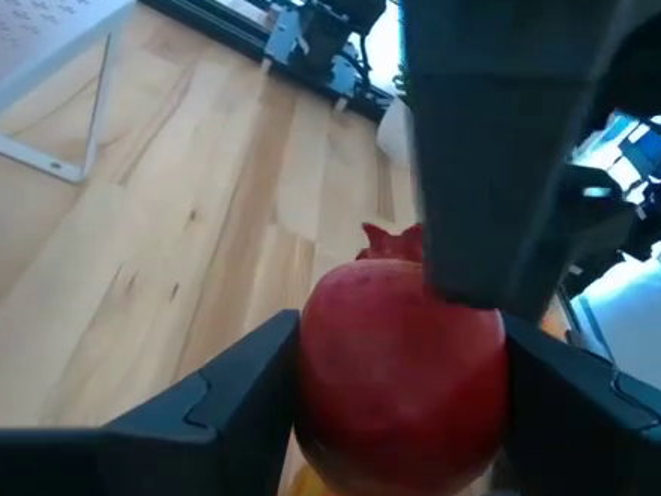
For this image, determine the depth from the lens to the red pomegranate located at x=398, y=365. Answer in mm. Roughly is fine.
82
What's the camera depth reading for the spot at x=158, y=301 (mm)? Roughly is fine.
314
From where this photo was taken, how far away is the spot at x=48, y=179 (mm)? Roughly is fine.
338
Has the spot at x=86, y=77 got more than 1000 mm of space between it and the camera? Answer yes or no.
no
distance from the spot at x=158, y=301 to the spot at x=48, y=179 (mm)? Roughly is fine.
118
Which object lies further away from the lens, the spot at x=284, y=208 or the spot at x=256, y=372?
spot at x=284, y=208
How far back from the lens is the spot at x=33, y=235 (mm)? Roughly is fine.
304
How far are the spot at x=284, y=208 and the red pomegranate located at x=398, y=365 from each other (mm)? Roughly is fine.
365
